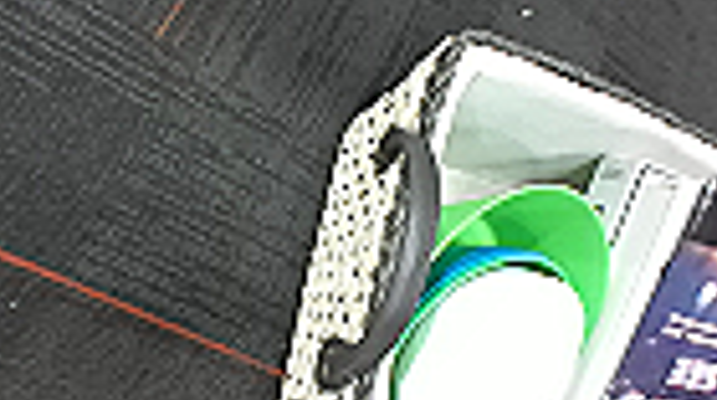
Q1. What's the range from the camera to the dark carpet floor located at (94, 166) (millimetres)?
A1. It's 341 millimetres away.

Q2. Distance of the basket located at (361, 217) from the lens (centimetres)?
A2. It's roughly 30.3 centimetres from the lens.

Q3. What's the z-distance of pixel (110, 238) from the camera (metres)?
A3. About 0.336 metres.

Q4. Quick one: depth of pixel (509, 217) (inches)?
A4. Looks like 13.7 inches.

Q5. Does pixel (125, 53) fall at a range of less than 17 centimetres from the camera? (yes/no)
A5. No

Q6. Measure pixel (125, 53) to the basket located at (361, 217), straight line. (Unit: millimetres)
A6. I get 229 millimetres.

